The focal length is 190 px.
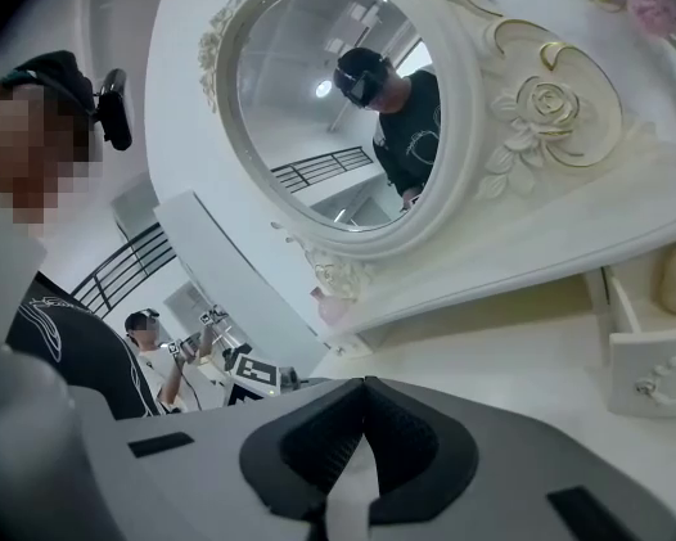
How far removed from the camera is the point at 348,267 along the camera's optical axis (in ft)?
1.511

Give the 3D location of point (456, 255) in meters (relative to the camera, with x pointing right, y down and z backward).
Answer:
(0.182, -0.026, -0.266)

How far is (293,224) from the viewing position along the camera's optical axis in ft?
1.588

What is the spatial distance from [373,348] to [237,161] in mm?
594

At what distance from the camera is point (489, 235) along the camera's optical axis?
8.65 inches

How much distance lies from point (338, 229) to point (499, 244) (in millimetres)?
322

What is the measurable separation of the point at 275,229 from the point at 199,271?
2.179ft

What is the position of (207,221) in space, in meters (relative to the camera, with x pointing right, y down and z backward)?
(-0.749, -0.284, -1.019)

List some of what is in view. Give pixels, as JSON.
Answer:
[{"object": "oval mirror", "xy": [338, 95]}]

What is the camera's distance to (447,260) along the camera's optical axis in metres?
0.280

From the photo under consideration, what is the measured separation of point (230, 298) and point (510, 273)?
107.1 centimetres

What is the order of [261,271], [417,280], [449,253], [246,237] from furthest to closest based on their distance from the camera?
[261,271], [246,237], [417,280], [449,253]

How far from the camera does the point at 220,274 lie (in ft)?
3.134

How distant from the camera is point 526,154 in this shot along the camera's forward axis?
142 millimetres

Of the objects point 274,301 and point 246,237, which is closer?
point 246,237

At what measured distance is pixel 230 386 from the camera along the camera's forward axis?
7.59 inches

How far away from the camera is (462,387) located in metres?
0.179

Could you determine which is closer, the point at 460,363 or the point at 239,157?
the point at 460,363
